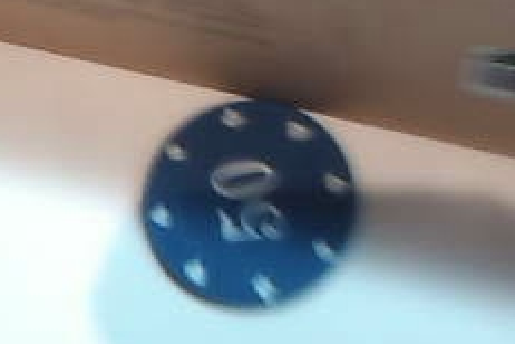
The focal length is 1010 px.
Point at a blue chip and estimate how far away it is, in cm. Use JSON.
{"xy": [248, 204], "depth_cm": 18.3}
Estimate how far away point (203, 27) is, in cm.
16.9
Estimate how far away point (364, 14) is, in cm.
14.8
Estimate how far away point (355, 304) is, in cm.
17.6
